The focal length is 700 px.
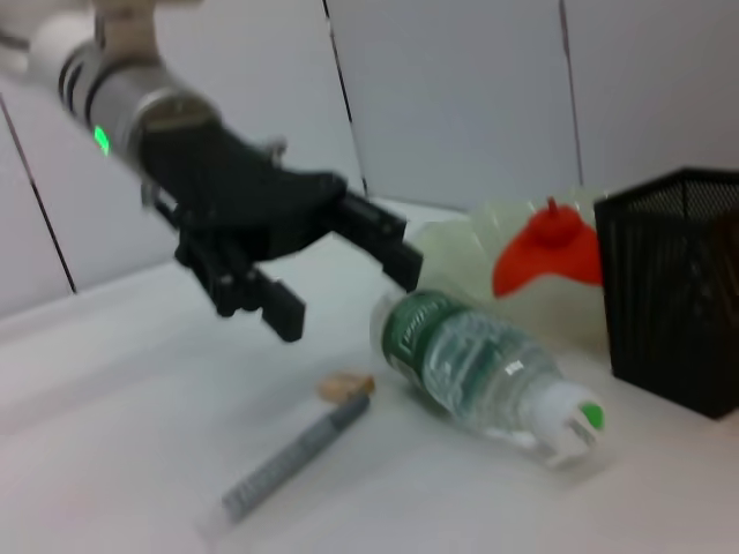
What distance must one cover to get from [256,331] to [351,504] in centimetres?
27.4

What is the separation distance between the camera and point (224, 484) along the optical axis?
0.392 m

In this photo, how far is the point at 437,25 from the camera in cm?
74.4

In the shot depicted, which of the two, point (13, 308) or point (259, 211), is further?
point (13, 308)

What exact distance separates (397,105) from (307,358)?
0.437 m

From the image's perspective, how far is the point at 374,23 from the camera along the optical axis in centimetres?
84.0

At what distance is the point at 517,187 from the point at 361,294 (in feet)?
0.708

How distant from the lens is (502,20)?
66.1 cm

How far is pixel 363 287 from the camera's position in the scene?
649mm

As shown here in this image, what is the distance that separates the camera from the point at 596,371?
0.425 meters

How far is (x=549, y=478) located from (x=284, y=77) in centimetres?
70.5

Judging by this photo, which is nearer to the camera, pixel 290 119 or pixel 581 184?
pixel 581 184

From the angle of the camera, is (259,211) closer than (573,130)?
Yes

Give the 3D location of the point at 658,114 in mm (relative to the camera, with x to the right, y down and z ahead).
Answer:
(221, -129, 554)

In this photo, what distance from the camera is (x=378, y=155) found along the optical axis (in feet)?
3.096

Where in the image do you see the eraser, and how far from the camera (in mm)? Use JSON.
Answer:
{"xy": [343, 387], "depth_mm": 444}

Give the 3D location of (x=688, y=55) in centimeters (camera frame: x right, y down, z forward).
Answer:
(22.7, -16.3, 51.5)

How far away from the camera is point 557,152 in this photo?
2.173 ft
